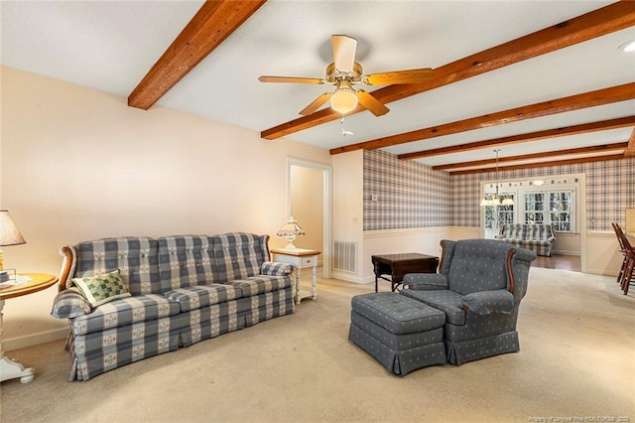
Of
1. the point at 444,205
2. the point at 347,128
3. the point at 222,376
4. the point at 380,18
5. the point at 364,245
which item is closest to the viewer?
the point at 380,18

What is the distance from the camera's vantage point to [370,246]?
5441 mm

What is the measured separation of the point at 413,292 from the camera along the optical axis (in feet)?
9.44

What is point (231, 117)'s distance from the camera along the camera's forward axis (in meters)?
3.90

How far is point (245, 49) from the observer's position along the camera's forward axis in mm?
2264

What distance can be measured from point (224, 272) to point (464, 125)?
11.8ft

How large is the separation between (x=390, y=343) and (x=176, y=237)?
2536 millimetres

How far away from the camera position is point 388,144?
16.0ft

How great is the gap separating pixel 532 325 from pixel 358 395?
8.07 feet

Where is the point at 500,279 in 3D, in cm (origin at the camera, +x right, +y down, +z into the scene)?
(166, 61, 267)

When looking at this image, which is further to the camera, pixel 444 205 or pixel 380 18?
pixel 444 205

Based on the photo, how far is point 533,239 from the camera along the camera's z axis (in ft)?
28.2

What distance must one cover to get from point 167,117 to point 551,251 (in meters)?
10.2

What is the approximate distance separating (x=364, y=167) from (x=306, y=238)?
2350 mm

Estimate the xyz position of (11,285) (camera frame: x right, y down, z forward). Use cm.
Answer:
(-219, 53, 211)

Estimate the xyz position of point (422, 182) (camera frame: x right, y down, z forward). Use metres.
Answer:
(2.53, -0.71, 7.12)

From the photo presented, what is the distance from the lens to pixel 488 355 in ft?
8.21

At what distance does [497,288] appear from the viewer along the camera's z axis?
265cm

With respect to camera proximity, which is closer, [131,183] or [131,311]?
[131,311]

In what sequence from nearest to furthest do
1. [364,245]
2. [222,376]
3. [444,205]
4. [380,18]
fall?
[380,18] < [222,376] < [364,245] < [444,205]

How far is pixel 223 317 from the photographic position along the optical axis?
2.99 metres

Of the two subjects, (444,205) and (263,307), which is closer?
(263,307)

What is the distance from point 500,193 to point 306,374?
9676 mm
